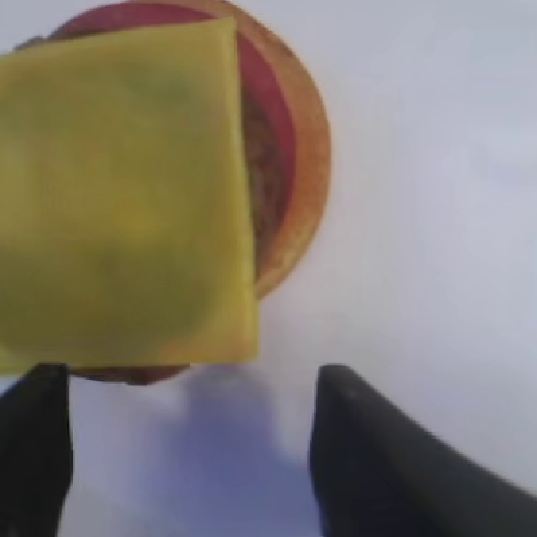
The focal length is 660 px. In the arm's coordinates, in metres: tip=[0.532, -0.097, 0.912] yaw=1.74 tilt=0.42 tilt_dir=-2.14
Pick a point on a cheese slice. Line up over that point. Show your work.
Cheese slice: pixel (74, 170)
Spot straight below the gripper: (240, 366)
Offset right in the image ≈ -0.043 m
Offset up in the image ≈ 0.048 m
Image right, in the arm's axes = (cos(yaw), sin(yaw)) = (cos(1.74), sin(1.74)) = (-0.168, 0.986)
Image up, in the arm's axes = (-sin(yaw), cos(yaw)) = (-0.986, -0.168)
Move = offset right * image right + offset up * image up = -0.043 * (-0.168, 0.986) + 0.048 * (-0.986, -0.168) = (-0.040, -0.050) m
New position = tip + move = (0.532, -0.097) + (-0.040, -0.050) = (0.492, -0.147) m
Distance to move = sqrt((-0.040)^2 + (-0.050)^2) = 0.064 m
Lined up already (within 0.02 m)? 0.064 >= 0.02, so no
